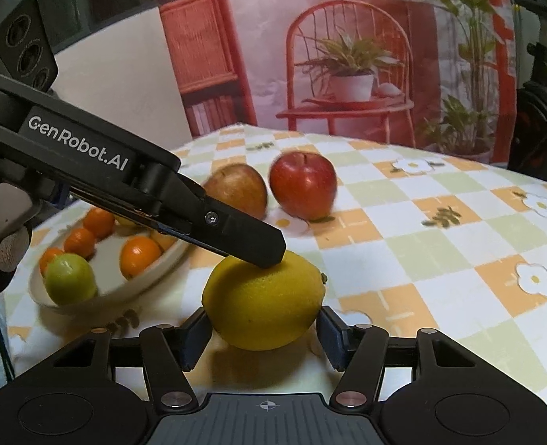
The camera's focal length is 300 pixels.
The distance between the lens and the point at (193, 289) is 22.2 cm.
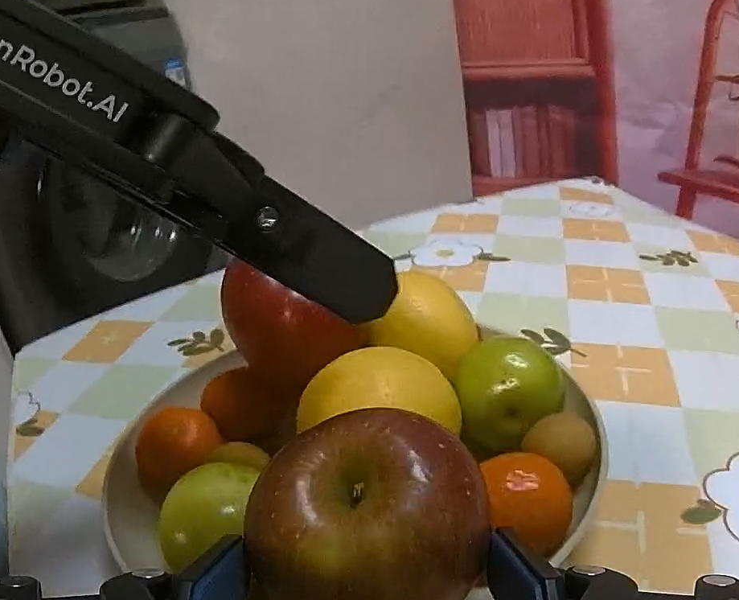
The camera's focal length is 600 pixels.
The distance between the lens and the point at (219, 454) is 21.8 cm.
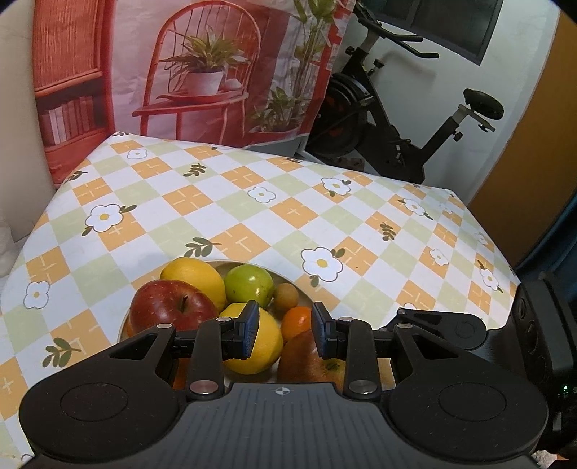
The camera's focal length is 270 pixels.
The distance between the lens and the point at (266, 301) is 24.8 cm.
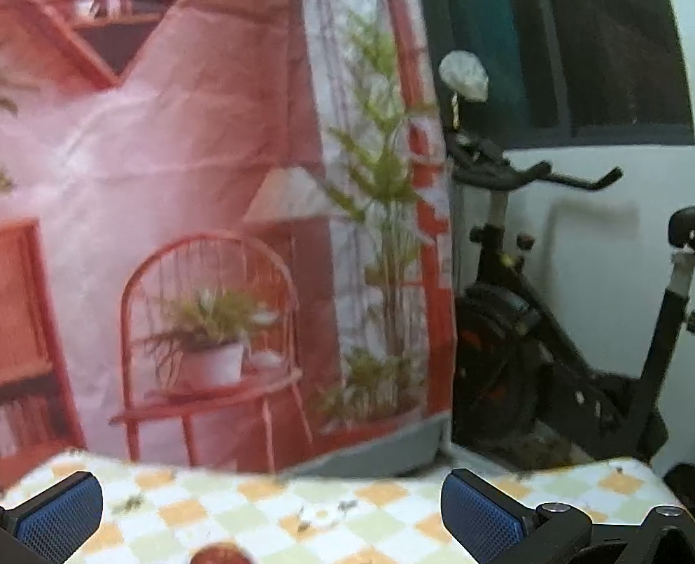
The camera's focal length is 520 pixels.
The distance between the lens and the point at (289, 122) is 122.3 cm.
